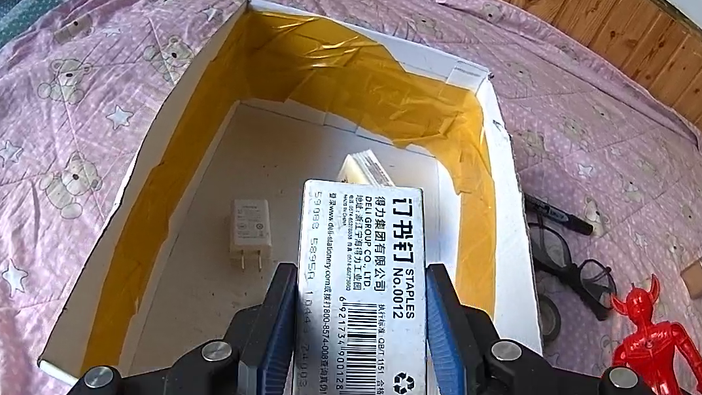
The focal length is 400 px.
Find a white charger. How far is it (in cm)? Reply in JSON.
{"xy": [249, 215], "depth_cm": 29.2}
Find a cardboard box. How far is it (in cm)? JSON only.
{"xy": [289, 91], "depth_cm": 37.3}
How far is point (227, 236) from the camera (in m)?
0.299
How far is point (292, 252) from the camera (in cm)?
30.6
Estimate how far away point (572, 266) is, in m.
0.341
